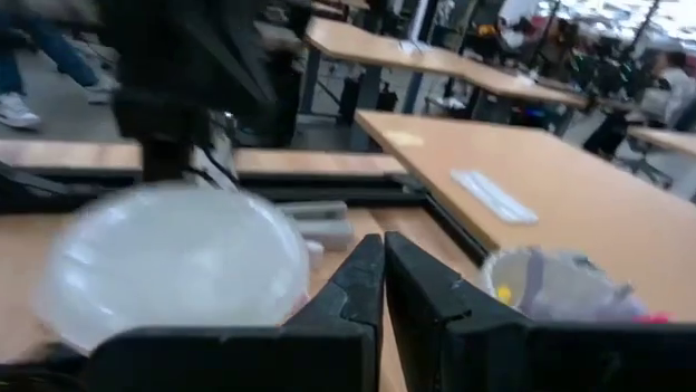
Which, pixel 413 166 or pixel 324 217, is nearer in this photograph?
pixel 324 217

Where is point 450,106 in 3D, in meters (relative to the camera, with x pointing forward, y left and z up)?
(3.339, -0.944, 0.826)

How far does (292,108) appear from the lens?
2237 mm

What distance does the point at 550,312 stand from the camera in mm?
255

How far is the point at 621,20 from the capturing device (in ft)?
9.430

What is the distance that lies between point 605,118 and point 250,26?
10.825 feet

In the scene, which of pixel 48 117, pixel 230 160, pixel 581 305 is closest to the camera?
pixel 581 305

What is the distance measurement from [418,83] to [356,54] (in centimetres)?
145.0

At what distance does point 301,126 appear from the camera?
2611 mm

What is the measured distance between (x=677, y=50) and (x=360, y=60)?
2.610 m

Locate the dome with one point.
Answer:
(174, 267)

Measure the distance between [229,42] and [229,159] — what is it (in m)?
0.368

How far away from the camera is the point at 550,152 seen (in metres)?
1.021

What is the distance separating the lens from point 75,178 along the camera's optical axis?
406 mm

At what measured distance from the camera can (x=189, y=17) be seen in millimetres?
156

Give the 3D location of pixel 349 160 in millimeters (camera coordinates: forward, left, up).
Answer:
(654, -3, 64)

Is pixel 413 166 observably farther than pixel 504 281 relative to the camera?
Yes

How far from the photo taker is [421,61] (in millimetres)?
1950
